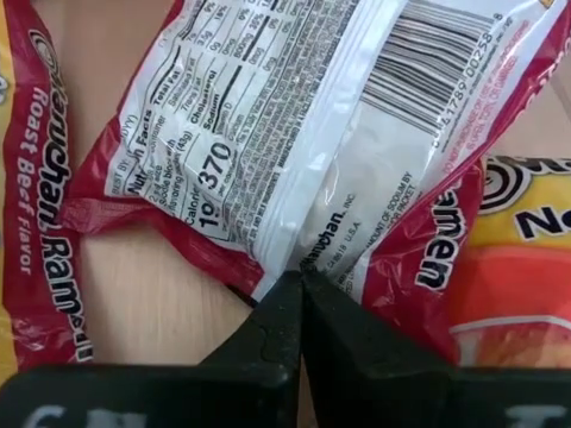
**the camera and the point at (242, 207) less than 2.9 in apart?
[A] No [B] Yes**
A

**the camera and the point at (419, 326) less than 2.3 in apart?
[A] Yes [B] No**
B

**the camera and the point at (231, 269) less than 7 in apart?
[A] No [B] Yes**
B

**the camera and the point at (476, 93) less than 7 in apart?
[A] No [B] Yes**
B

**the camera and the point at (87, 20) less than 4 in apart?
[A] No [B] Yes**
A

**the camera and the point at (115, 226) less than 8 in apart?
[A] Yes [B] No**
A

